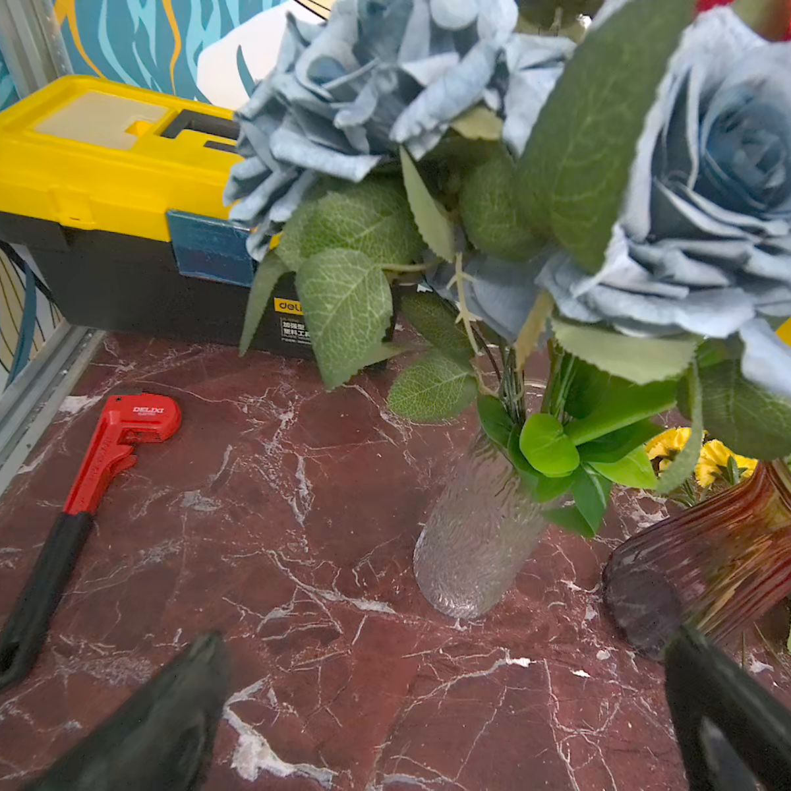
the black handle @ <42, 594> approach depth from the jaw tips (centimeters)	14.9
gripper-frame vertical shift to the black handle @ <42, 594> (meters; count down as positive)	0.162
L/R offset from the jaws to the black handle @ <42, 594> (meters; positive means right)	-0.275
